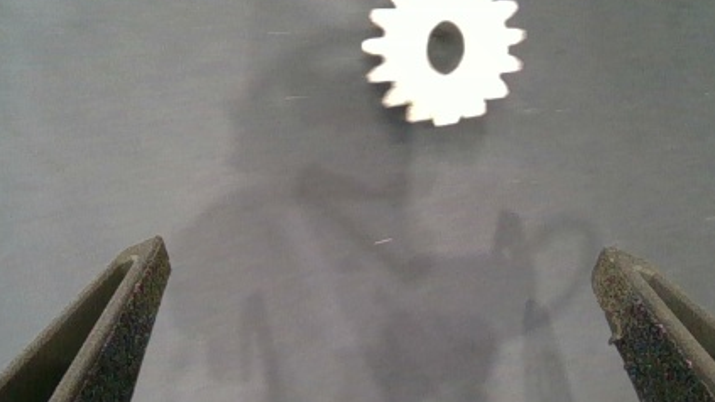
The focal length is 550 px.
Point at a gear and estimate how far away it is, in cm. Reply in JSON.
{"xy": [438, 0], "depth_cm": 15.0}
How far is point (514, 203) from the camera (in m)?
0.194
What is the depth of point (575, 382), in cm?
21.9
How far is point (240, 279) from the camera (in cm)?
20.0
